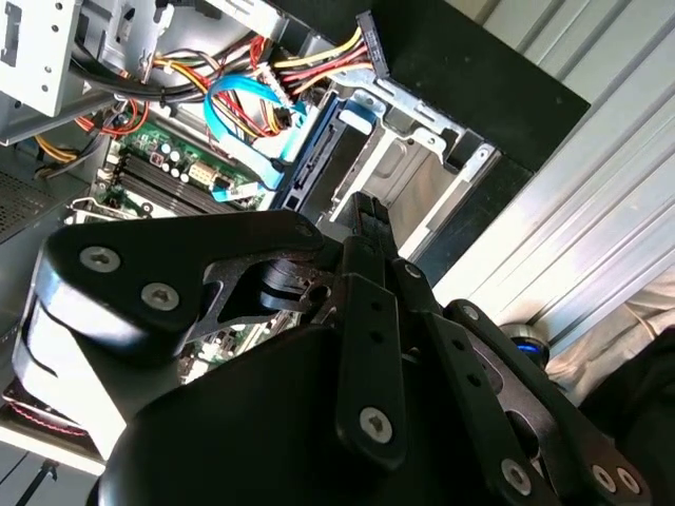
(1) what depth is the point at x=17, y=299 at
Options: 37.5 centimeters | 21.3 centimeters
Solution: 37.5 centimeters
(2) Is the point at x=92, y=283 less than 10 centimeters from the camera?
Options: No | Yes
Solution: Yes
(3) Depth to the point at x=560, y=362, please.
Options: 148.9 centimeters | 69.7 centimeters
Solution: 69.7 centimeters
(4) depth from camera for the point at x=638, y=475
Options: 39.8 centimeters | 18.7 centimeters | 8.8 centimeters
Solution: 8.8 centimeters
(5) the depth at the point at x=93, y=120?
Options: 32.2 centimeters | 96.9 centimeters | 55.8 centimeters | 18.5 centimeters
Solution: 32.2 centimeters
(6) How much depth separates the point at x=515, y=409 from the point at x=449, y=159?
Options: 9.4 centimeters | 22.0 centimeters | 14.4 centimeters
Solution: 9.4 centimeters
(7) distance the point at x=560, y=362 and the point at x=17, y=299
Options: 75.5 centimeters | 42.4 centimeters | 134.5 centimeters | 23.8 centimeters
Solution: 75.5 centimeters
